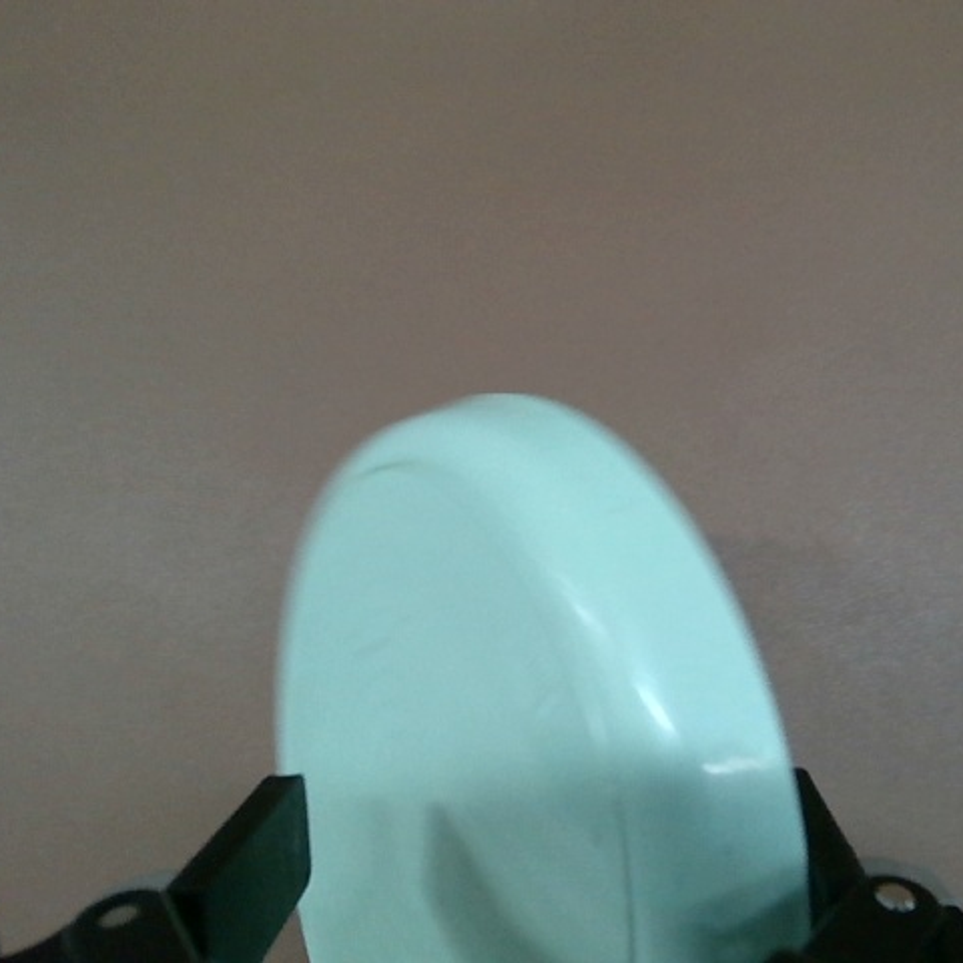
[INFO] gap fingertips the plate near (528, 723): 3.2cm
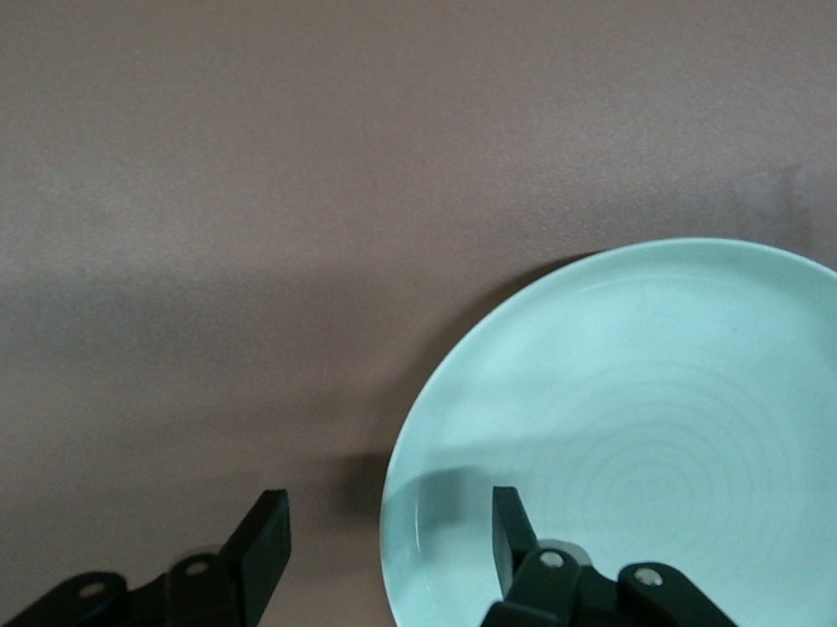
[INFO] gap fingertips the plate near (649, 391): 9.4cm
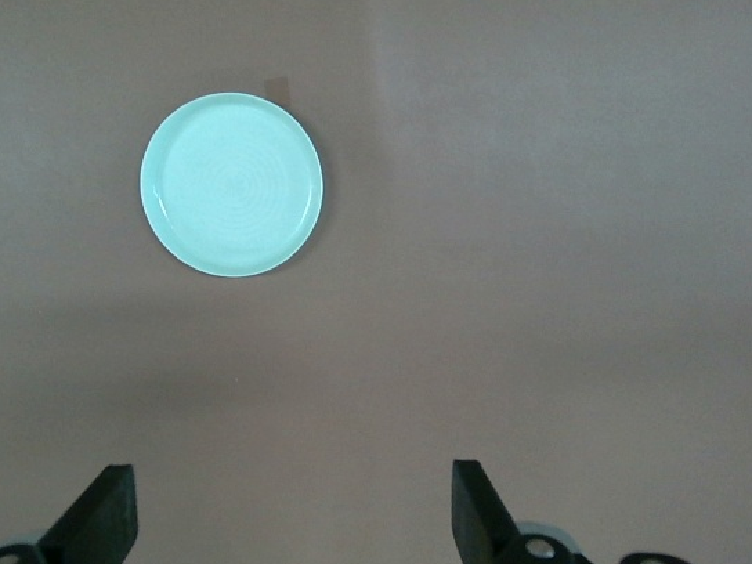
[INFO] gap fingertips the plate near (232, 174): 43.1cm
